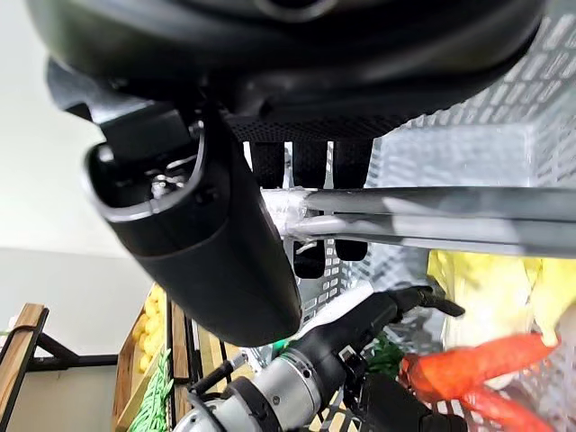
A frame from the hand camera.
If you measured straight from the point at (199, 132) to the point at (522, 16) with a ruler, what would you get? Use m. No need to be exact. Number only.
0.06

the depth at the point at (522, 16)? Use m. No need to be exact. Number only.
0.04

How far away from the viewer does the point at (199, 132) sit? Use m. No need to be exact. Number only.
0.05

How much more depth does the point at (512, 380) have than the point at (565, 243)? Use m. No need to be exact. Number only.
0.19

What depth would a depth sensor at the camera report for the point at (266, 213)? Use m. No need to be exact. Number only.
0.07

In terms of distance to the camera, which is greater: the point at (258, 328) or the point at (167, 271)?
point at (258, 328)

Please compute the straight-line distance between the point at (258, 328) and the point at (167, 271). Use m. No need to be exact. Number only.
0.04

